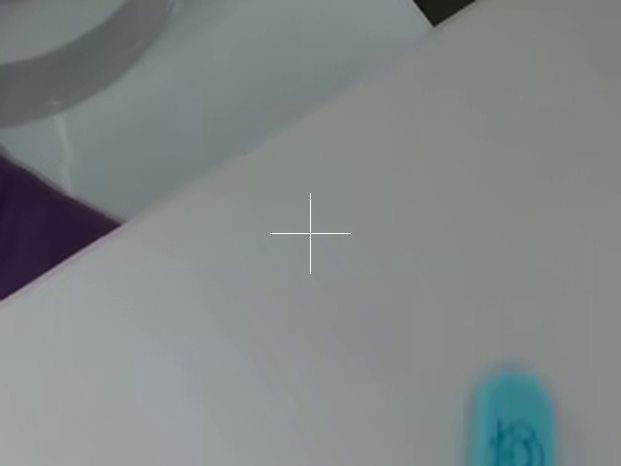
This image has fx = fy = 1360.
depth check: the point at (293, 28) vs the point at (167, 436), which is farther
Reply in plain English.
The point at (293, 28) is deeper.

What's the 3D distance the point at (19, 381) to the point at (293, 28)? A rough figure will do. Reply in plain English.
roughly 601 millimetres

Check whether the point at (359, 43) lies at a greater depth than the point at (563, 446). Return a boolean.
True

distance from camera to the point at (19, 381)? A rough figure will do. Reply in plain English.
247 millimetres or so.

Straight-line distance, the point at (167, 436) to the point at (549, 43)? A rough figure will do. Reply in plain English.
Just about 108 millimetres.

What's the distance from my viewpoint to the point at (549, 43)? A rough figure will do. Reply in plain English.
About 274 millimetres from the camera.

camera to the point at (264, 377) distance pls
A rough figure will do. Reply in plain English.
Approximately 250 millimetres.

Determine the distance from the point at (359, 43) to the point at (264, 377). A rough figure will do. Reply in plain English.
Best guess: 594 millimetres.

